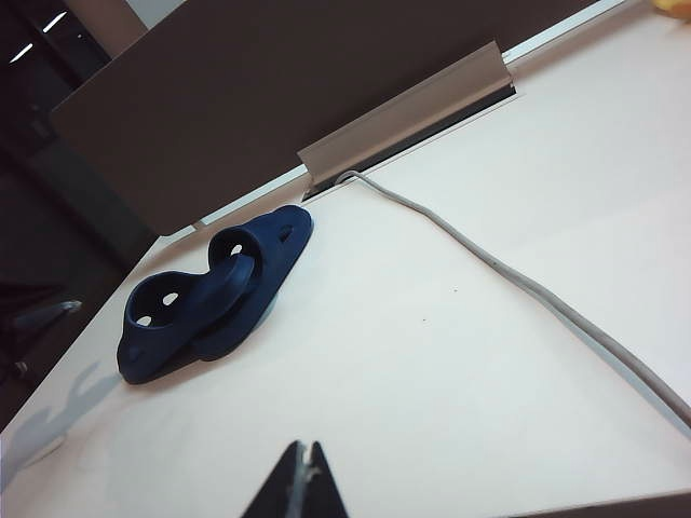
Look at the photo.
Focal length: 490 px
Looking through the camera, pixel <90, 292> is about 341.6 centimeters away.
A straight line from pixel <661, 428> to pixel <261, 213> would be 75.9 centimeters long.
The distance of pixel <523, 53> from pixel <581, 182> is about 42.2 centimeters.
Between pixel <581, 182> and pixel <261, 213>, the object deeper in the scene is pixel <261, 213>.
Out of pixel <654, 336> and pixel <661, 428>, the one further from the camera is pixel <654, 336>.
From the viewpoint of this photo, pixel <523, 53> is 77.0 centimeters away.
